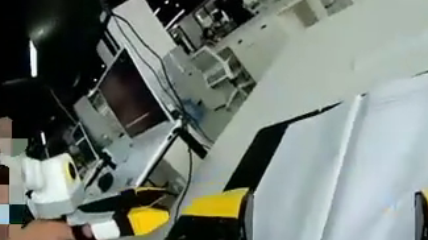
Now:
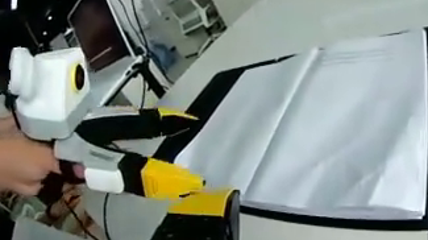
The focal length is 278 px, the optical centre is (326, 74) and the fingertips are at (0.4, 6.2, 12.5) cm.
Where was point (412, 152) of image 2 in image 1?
out of view
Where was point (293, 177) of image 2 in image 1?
[364, 223]
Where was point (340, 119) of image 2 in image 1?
[399, 161]
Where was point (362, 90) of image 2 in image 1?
[413, 129]
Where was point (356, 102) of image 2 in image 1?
[410, 142]
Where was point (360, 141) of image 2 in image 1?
[422, 180]
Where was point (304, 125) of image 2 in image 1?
[366, 172]
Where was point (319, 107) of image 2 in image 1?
[376, 152]
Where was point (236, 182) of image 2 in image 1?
[308, 235]
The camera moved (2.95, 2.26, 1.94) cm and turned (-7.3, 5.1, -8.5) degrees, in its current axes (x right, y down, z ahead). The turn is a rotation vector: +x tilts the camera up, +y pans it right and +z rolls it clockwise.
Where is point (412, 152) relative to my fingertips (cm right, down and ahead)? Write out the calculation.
Match in image 1: out of view, so can't triangulate
Depth ≈ 23.5 cm
Right of the camera ≈ 7.7 cm
Down from the camera ≈ 7.0 cm
From the fingertips = (right, down, depth) - fingertips = (7.7, 7.0, 23.5) - (0.4, 6.2, 12.5) = (7.3, 0.8, 11.0) cm
Between the fingers? no
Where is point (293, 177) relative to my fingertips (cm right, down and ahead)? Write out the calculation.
Match in image 1: (364, 223)
Lens distortion: too large to triangulate
Depth ≈ 26.9 cm
Right of the camera ≈ -3.5 cm
Down from the camera ≈ 10.5 cm
From the fingertips = (right, down, depth) - fingertips = (-3.5, 10.5, 26.9) - (0.4, 6.2, 12.5) = (-3.9, 4.3, 14.4) cm
Between the fingers? no
